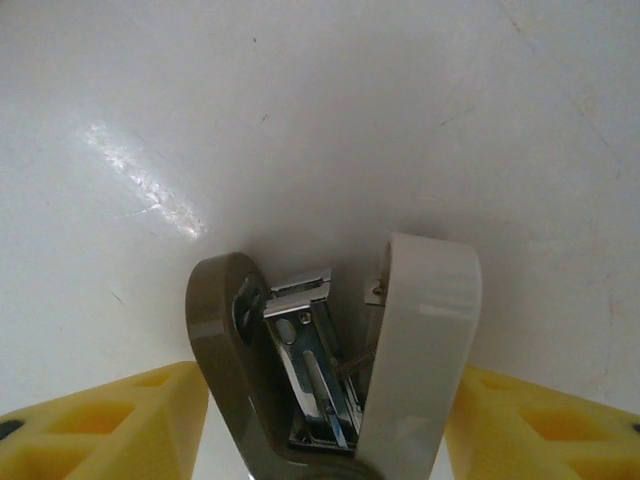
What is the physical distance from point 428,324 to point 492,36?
0.174 ft

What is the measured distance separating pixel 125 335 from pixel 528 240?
0.101 meters

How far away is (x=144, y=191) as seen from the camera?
8.8cm

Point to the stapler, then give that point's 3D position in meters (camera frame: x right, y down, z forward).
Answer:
(318, 365), at (0.000, 0.023, 0.073)

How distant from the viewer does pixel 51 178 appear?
90mm

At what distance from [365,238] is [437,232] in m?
0.015

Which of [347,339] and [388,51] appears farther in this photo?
[347,339]

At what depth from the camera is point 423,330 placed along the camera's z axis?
65 millimetres

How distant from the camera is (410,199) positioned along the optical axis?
0.083 m

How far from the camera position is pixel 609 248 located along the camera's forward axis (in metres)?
0.082

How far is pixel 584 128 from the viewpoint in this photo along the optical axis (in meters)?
0.074

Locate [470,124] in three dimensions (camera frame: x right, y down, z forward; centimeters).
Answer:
(3.0, -2.3, 7.6)

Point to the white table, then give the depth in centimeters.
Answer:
[300,110], 7.9 centimeters

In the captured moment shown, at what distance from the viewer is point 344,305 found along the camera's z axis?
3.64 inches

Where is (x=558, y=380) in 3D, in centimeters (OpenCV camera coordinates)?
(5.8, 3.4, 9.4)

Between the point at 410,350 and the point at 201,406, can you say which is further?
the point at 201,406

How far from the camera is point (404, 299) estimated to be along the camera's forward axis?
0.212ft

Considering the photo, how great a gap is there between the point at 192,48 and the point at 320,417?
0.077 meters
